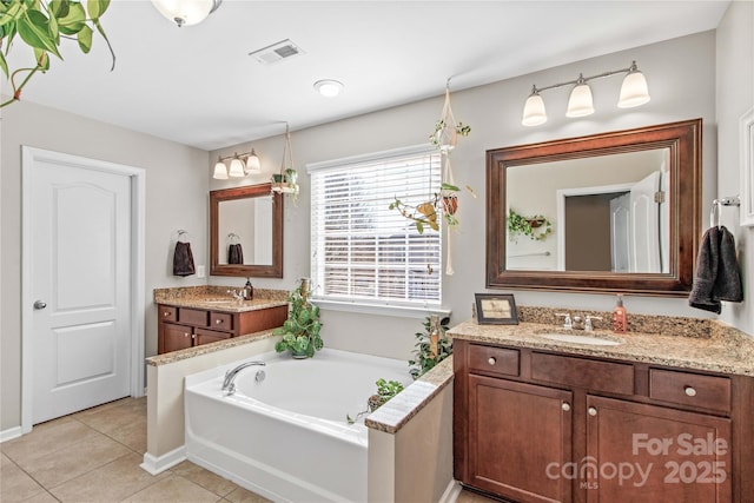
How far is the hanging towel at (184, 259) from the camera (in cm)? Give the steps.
Opposite edges: (184, 242), (184, 277)
Actual span ≈ 34.6 cm
Span in pixels = 277 − 242 = 35 px
Focal length ≈ 380 px
Depth = focal length × actual span / span in pixels = 380 × 34.6 / 35 = 375.7 cm
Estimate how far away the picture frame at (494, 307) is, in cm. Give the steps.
Opposite edges: (475, 308), (516, 308)
Actual span ≈ 25.9 cm
Span in pixels = 516 − 475 = 41 px
Depth = focal length × actual span / span in pixels = 380 × 25.9 / 41 = 240.0 cm
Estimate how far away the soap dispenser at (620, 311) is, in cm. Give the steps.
Opposite edges: (620, 294), (619, 333)
Actual span ≈ 22.0 cm
Span in pixels = √((620 − 619)² + (333 − 294)²) = 39 px
Depth = focal length × actual span / span in pixels = 380 × 22.0 / 39 = 214.4 cm
